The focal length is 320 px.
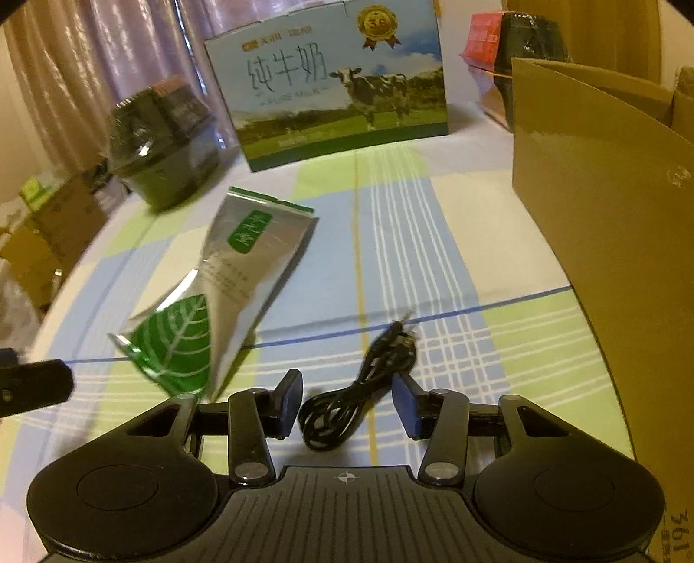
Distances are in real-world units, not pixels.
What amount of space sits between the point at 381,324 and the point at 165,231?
1.015 feet

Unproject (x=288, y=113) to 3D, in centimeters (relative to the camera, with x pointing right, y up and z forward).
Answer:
(-6.9, 22.8, 34.8)

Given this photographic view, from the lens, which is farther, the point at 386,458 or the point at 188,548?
the point at 386,458

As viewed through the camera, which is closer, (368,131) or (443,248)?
(443,248)

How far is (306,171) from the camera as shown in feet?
1.219

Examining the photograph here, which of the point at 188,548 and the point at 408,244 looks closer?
the point at 188,548

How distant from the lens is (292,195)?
13.17 inches

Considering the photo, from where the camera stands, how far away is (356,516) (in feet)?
0.150

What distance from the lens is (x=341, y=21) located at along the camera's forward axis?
264 mm

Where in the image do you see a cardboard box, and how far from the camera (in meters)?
(607, 225), 0.126 meters

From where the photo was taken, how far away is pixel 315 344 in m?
0.198

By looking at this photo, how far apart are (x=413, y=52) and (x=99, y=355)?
461mm

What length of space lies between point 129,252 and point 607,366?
48.2 cm

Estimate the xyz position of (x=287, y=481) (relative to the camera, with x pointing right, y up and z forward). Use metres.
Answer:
(-0.011, -0.035, 0.054)

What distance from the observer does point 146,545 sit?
3.2 cm

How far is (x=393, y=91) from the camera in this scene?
0.333 m

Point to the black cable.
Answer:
[351, 394]

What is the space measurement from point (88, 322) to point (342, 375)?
0.290 meters

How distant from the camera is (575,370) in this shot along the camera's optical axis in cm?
14.6
